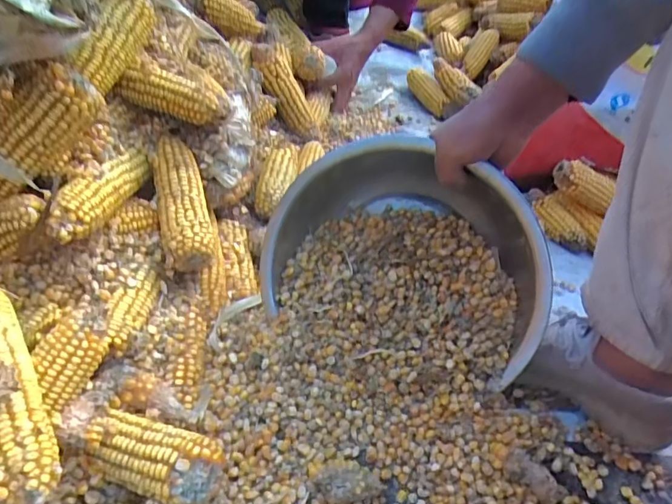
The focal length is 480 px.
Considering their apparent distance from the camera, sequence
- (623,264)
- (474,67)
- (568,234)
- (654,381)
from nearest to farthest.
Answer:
(623,264) < (654,381) < (568,234) < (474,67)

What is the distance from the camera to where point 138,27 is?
0.51 metres

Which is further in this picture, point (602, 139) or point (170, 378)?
point (602, 139)

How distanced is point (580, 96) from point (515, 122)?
0.179 feet

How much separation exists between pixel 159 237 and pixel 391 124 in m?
0.59

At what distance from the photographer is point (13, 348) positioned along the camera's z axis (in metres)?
0.34

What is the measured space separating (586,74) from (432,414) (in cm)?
32.9

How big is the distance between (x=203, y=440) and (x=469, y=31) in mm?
1240

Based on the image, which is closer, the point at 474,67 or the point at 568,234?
the point at 568,234

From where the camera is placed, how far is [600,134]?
757 millimetres

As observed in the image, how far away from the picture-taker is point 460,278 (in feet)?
1.61

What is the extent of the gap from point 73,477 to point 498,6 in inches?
49.53

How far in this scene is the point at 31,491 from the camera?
0.971ft

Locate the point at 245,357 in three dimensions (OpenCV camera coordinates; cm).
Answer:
(-9.2, 10.8, 49.0)

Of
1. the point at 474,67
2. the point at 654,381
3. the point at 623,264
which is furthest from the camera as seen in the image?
the point at 474,67

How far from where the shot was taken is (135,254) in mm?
495

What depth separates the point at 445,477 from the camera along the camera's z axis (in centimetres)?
44.4

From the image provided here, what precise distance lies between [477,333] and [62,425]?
1.180ft

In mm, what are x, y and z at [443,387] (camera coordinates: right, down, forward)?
(104, 131, 466)

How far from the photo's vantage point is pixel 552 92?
0.40 meters

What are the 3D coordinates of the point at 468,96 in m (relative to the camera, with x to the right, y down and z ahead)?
(0.277, -0.327, 1.010)

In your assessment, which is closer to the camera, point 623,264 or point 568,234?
point 623,264

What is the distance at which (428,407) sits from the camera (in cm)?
47.1
